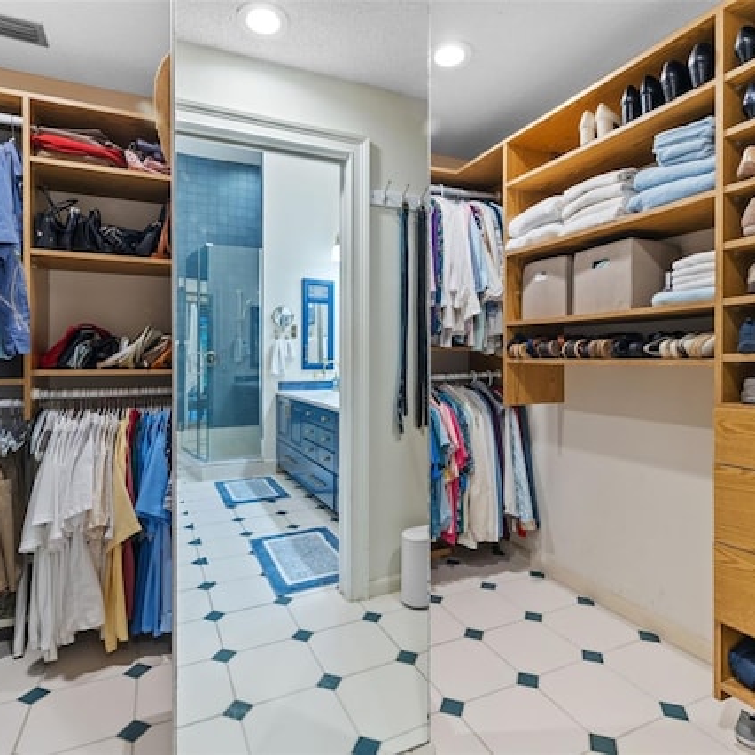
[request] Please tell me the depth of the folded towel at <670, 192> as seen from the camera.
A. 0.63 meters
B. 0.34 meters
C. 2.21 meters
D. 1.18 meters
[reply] C. 2.21 meters
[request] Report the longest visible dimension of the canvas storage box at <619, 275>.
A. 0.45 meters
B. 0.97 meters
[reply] A. 0.45 meters
